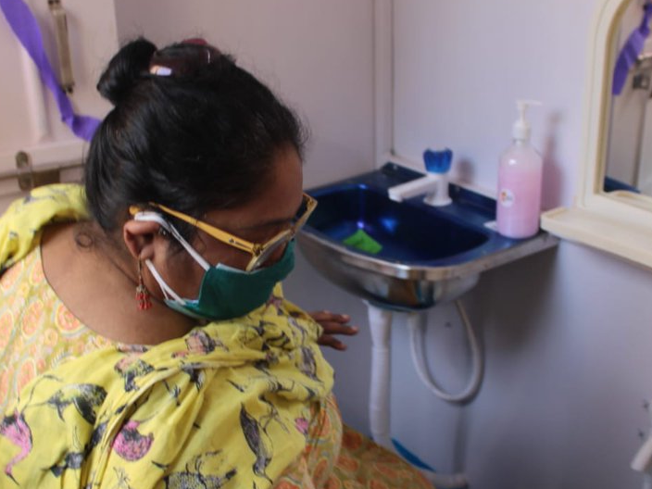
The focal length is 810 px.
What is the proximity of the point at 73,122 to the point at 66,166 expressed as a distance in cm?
8

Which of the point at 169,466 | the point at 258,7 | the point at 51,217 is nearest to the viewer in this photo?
the point at 169,466

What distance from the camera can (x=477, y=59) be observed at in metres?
1.68

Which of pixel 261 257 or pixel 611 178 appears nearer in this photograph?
pixel 261 257

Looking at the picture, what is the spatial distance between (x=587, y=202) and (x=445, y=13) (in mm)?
527

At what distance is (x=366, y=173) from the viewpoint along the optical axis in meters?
2.00

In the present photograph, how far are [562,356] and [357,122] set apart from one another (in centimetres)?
73

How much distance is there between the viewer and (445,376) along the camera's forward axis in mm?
2002

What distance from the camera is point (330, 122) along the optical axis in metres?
1.92

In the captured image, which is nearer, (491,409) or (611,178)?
(611,178)

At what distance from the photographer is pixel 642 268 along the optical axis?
1.42 meters

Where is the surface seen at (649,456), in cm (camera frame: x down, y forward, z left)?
(37, 140, -56)

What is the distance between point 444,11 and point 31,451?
1264 millimetres

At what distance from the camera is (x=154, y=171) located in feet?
3.01

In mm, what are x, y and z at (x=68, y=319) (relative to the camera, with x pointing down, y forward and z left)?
(89, 963, 306)

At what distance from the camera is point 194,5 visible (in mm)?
1665

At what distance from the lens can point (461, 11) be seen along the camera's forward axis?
5.56 ft

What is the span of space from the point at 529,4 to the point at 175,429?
111 centimetres

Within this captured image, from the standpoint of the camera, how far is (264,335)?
40.5 inches

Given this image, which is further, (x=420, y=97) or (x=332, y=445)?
(x=420, y=97)

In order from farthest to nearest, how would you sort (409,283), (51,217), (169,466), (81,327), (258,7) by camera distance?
1. (258,7)
2. (409,283)
3. (51,217)
4. (81,327)
5. (169,466)

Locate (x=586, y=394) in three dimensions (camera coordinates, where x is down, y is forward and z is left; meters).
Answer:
(0.30, 1.61, -0.52)

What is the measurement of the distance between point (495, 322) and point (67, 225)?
101cm
